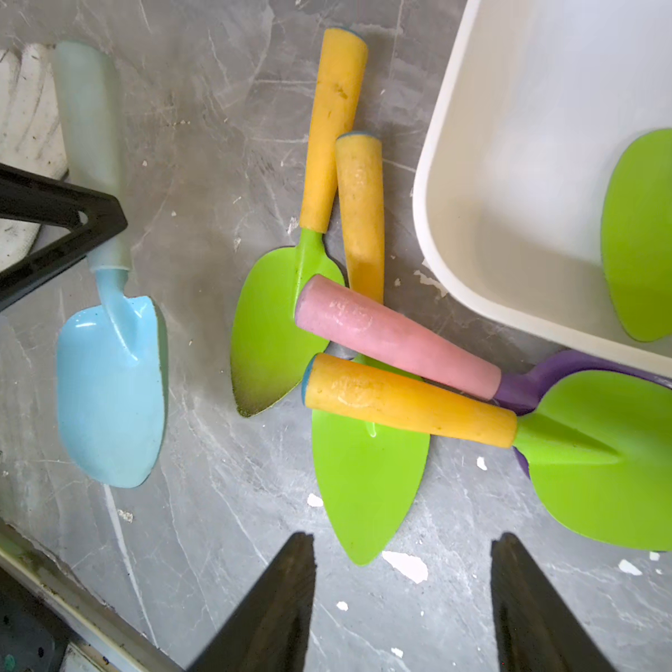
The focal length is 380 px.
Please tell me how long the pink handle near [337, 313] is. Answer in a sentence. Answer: Taking its longest dimension, the pink handle near [337, 313] measures about 4.0 in.
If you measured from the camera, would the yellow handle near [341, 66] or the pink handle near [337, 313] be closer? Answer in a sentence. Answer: Comparing how far the yellow handle near [341, 66] and the pink handle near [337, 313] are from the camera, the nearer is the pink handle.
